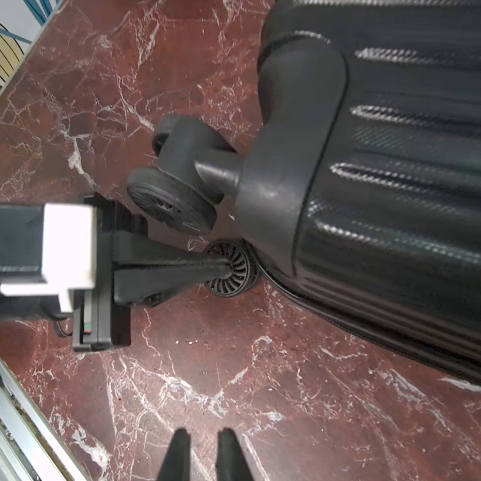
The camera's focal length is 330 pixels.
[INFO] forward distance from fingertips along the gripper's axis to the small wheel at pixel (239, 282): 219mm
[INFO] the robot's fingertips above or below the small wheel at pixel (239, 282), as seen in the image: Below
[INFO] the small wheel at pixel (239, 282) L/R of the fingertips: Right
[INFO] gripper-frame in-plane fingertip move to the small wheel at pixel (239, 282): Right: 36mm, down: 76mm
